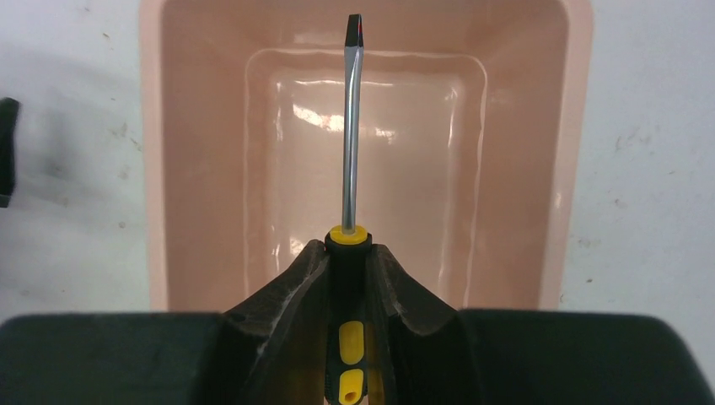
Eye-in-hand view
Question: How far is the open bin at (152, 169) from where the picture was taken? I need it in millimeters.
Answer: 184 mm

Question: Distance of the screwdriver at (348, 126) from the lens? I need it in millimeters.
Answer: 130 mm

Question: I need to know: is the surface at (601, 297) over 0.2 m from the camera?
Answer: yes

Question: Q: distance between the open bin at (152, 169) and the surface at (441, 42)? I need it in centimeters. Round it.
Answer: 20 cm

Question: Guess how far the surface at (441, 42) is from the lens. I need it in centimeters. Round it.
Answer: 26 cm

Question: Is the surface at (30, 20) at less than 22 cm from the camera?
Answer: no

